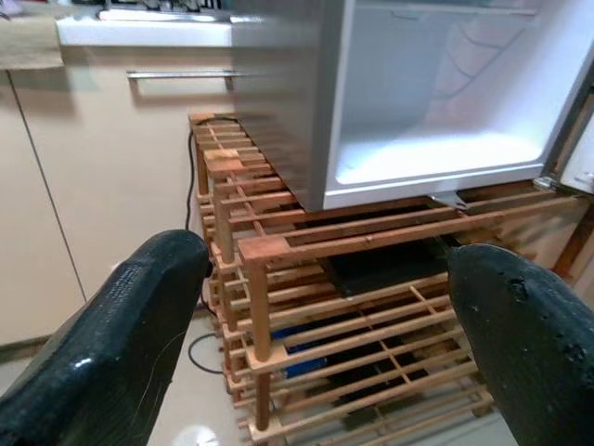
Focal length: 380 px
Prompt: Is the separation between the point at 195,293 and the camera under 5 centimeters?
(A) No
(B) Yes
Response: A

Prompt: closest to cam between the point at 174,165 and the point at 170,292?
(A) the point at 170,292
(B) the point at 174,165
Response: A

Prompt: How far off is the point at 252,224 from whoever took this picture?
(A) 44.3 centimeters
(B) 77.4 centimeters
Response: A

